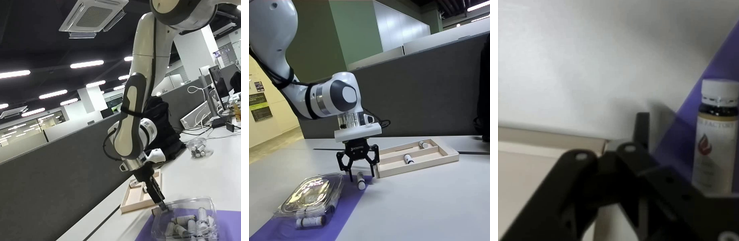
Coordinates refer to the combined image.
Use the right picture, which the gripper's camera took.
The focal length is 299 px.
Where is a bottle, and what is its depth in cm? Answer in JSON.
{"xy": [717, 148], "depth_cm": 17.0}
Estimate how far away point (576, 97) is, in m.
0.18
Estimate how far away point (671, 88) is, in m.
0.19
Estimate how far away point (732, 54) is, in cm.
18.7
